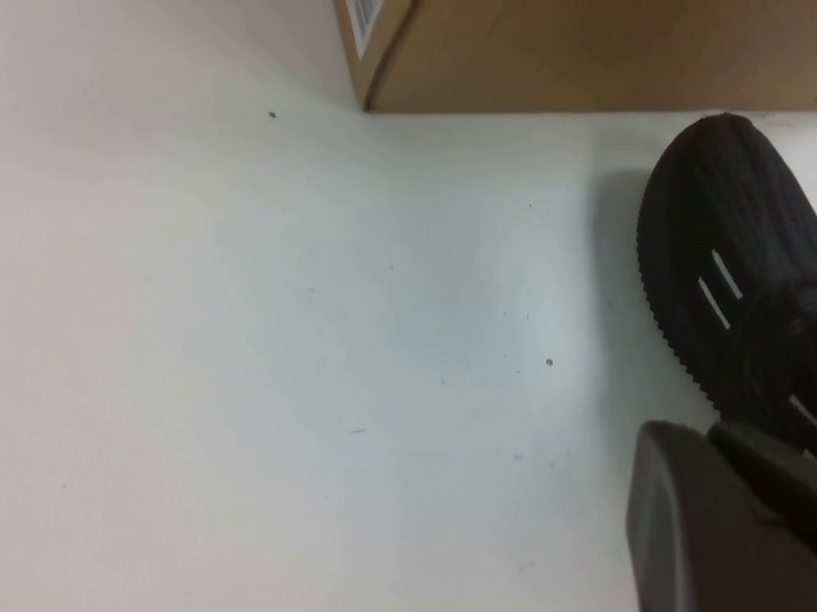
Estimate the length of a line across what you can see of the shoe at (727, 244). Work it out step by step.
True span ≈ 13.9 cm
Edges: (727, 114), (727, 417)
Apparent span = 417 - 114 = 303 px
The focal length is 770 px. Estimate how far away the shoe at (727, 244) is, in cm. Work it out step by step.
Depth = focal length · true span / apparent span = 770 · 13.9 / 303 = 35.3 cm
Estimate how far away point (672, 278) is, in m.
0.339
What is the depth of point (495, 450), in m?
0.312
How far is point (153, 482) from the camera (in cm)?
26.8
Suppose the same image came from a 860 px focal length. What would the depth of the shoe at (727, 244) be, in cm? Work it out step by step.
Depth = focal length · true span / apparent span = 860 · 13.9 / 303 = 39.5 cm
